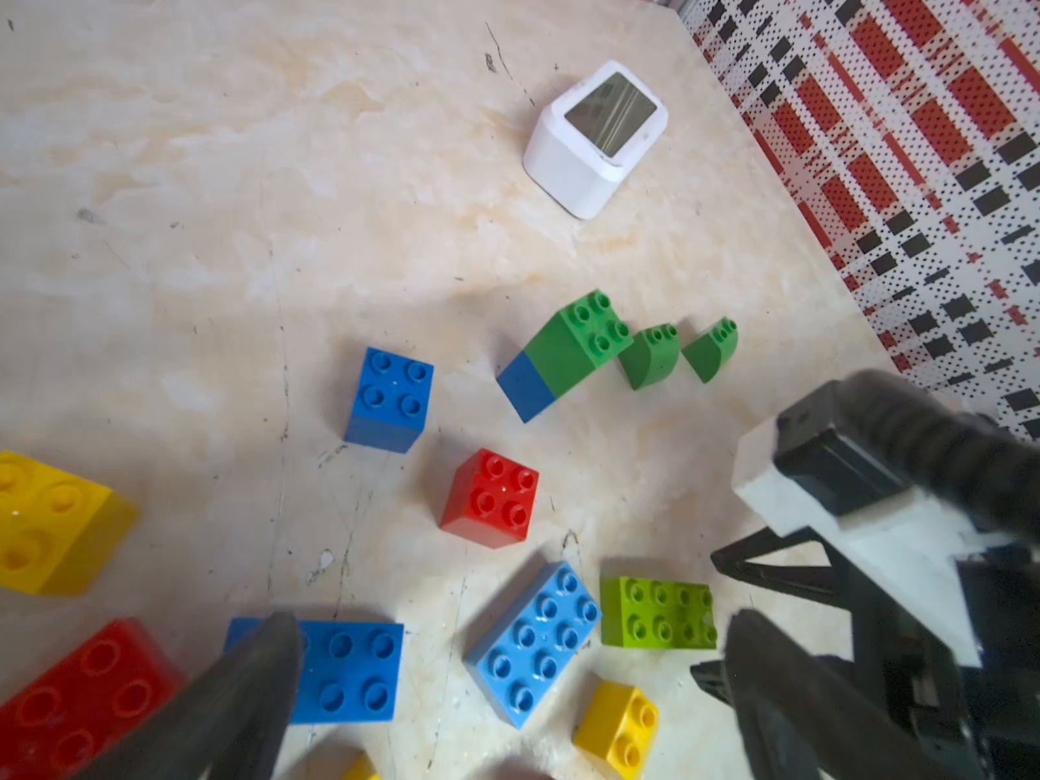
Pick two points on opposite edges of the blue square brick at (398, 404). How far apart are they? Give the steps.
Physical size ≈ 3.0 cm
Endpoints: (357, 394), (427, 411)
Size in pixels = √((427 - 357)² + (411 - 394)²) = 72 px
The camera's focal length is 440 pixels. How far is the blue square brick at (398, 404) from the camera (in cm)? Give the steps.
Distance = focal length × physical size / size in pixels = 440 × 3.0 / 72 = 18.3 cm
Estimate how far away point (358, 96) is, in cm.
30.4
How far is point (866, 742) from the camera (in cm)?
6.2
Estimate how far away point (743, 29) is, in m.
0.591
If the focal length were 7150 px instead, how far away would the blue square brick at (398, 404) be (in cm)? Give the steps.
Distance = focal length × physical size / size in pixels = 7150 × 3.0 / 72 = 297.9 cm
